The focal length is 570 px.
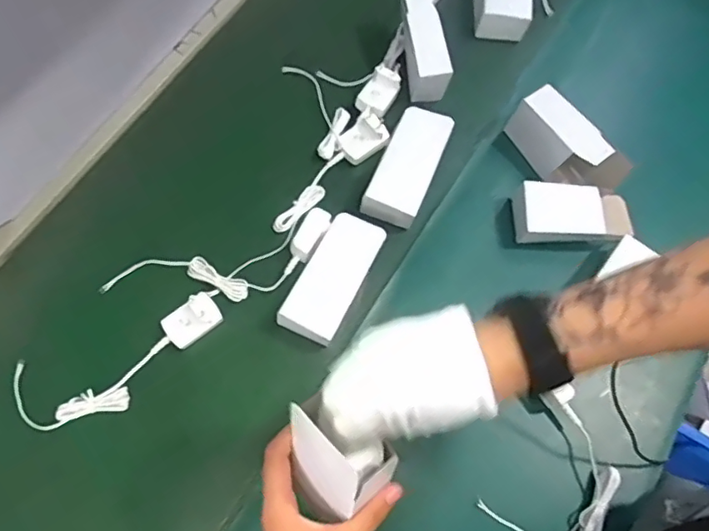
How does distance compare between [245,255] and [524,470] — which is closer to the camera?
[524,470]

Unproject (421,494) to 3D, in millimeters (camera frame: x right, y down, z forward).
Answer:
(67, 236, 583)

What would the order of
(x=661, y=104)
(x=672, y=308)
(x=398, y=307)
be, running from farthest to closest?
(x=661, y=104), (x=398, y=307), (x=672, y=308)

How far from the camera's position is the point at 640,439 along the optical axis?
62.0 centimetres

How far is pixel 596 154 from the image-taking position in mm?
682

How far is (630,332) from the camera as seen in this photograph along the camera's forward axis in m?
0.321

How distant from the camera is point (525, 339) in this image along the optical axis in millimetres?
325

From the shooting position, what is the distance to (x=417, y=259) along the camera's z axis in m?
0.696

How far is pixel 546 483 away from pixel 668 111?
858 millimetres

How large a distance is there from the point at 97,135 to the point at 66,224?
0.423ft

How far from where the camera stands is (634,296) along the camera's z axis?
1.067 feet

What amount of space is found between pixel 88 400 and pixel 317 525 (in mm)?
330

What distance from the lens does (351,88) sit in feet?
2.475

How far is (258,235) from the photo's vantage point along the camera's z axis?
0.790 m

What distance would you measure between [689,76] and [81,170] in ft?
3.424

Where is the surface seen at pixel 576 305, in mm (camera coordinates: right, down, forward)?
(124, 23, 328)

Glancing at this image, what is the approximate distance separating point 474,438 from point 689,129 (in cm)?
90.4

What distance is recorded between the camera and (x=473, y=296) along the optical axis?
0.704 meters

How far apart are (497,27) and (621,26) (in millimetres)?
318

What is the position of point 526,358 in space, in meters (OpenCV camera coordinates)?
(0.095, 0.052, 0.321)

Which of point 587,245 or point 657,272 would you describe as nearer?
point 657,272

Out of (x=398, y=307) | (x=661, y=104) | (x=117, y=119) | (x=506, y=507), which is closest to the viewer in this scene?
(x=506, y=507)

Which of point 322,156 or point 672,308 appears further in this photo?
point 322,156
